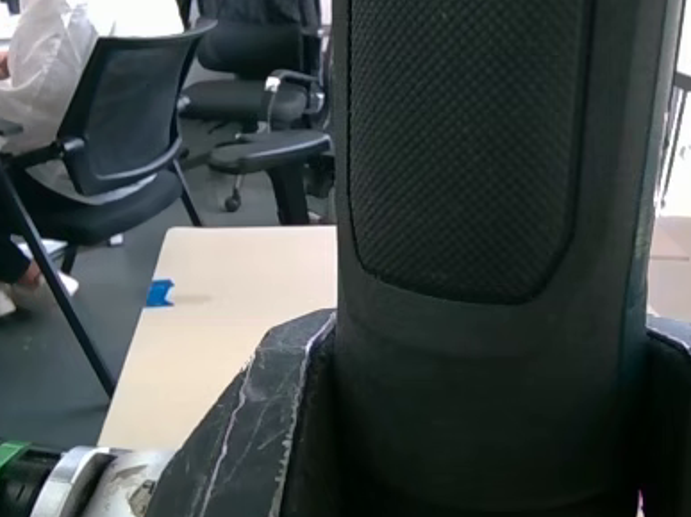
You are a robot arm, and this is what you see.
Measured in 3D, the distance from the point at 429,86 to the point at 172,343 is 453 millimeters.
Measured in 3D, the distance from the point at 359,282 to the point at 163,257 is 568 millimeters.
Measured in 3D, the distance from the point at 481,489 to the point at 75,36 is 1588 millimeters.
